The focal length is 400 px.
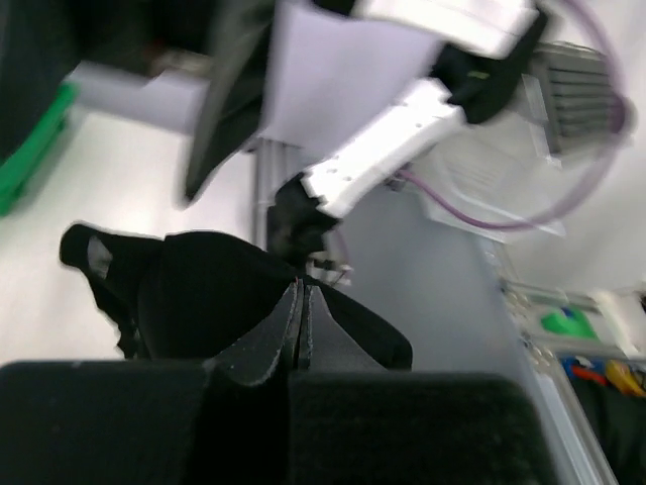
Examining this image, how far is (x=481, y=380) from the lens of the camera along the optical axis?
33 millimetres

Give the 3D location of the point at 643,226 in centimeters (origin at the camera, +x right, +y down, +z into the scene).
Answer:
(102.4, -5.8, 124.2)

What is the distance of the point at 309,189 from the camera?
50.7 cm

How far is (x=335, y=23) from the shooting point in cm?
61.8

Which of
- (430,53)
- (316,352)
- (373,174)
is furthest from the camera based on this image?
(430,53)

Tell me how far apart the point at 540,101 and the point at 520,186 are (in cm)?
52.8

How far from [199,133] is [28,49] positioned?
8.0 centimetres

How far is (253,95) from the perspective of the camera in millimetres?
196

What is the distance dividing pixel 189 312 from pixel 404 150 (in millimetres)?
364

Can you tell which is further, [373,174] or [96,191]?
[96,191]

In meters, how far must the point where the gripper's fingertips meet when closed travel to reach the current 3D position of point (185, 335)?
0.055

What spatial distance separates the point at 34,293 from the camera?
443 mm

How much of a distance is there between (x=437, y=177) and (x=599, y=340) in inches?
19.83

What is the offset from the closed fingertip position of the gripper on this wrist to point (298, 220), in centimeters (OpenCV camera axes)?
(-2.4, -4.9, 35.6)

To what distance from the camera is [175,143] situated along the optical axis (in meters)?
0.680

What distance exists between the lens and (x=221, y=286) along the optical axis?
0.528ft

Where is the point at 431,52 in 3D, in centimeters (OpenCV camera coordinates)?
(18.5, -32.4, 65.9)

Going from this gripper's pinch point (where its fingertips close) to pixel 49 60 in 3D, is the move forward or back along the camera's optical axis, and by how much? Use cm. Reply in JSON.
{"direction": "forward", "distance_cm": 2.9}

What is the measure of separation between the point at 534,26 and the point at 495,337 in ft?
1.721

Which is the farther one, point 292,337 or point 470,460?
point 292,337

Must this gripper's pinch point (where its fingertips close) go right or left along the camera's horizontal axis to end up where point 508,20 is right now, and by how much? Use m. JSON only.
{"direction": "right", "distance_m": 0.177}

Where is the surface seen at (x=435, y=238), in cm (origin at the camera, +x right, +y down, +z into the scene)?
(23.8, -1.3, 82.5)

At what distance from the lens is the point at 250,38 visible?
16.6 cm

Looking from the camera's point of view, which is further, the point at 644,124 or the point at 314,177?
the point at 644,124

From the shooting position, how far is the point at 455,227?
0.881 m

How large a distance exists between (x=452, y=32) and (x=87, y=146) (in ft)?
1.766

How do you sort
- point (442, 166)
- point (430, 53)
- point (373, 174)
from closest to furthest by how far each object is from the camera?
point (373, 174) → point (430, 53) → point (442, 166)
